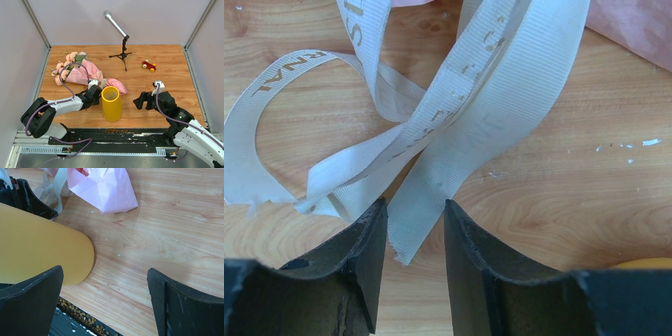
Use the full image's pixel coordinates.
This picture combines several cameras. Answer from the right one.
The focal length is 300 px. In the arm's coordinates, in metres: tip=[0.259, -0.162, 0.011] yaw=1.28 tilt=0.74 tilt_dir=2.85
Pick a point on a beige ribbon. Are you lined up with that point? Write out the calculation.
Beige ribbon: pixel (466, 105)
Spot straight below the gripper: (415, 205)
Gap right in the image: about 0.016 m
Gap up in the image: about 0.047 m
Image right, in the arm's axes = (cos(yaw), sin(yaw)) = (cos(1.28), sin(1.28)) = (0.287, 0.958)
Image up, in the arm's axes = (-sin(yaw), cos(yaw)) = (-0.958, 0.287)
Move = gap right * image right + gap up * image up = 0.016 * (0.287, 0.958) + 0.047 * (-0.958, 0.287) = (-0.040, 0.029) m
Target = tip + move = (0.259, -0.162) + (-0.040, 0.029) = (0.219, -0.133) m
Length of the move = sqrt((-0.040)^2 + 0.029^2) = 0.049 m
Lined up (within 0.02 m)? 0.049 >= 0.02, so no
